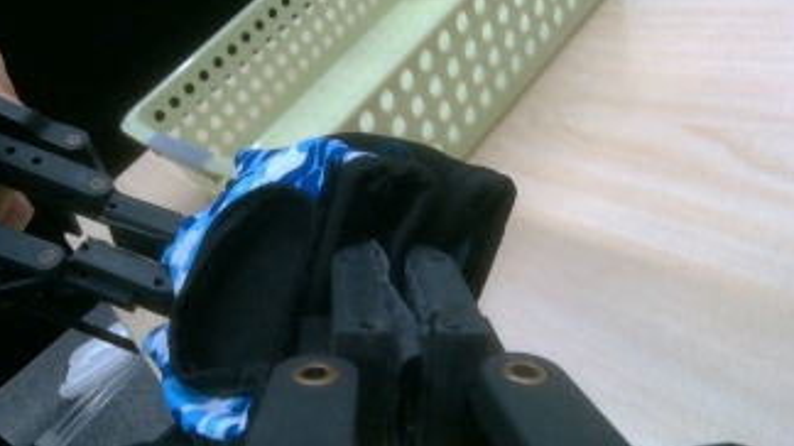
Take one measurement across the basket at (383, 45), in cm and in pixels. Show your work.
True size: about 27.7 cm
Opposite edges: (157, 87), (573, 33)
Apparent size = sqrt((573 - 157)^2 + (87 - 33)^2) = 419 px
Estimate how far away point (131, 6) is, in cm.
93.6
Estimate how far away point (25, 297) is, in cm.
16.9
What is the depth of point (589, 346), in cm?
20.1
